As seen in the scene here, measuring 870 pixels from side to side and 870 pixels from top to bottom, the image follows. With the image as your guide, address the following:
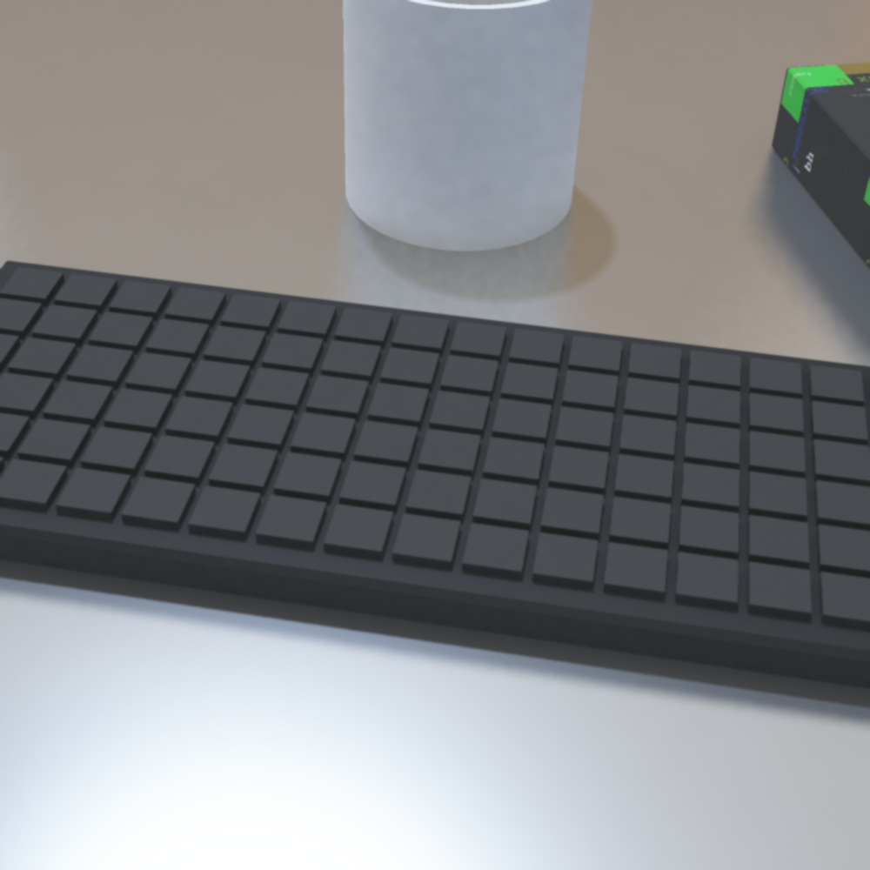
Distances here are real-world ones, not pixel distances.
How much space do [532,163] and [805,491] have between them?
0.574 ft

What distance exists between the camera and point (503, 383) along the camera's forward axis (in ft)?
1.446

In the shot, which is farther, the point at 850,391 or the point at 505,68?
the point at 505,68

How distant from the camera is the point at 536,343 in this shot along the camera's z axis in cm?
45.8

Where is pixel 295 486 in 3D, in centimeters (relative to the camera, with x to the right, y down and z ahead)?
(-3.9, 1.5, 40.1)

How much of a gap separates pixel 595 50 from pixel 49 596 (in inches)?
15.96

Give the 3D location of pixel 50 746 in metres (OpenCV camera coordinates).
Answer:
(-0.095, 0.077, 0.350)

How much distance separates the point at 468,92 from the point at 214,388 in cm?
14.2

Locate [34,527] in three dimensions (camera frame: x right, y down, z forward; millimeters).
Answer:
(-110, 25, 389)

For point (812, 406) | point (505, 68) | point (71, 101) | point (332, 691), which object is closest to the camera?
point (332, 691)

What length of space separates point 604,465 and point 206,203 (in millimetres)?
221

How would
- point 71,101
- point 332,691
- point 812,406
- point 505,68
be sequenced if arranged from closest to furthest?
point 332,691 → point 812,406 → point 505,68 → point 71,101

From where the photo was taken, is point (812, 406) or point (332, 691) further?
point (812, 406)

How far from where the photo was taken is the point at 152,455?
1.343ft

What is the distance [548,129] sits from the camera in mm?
512

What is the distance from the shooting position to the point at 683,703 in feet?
1.200

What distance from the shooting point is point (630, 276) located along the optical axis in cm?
52.1

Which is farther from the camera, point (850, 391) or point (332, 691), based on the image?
point (850, 391)

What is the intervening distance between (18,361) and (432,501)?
14.3 centimetres

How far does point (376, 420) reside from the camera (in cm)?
42.8

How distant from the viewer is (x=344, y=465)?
41.3 centimetres

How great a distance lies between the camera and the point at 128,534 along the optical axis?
388mm

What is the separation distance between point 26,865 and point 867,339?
12.82 inches
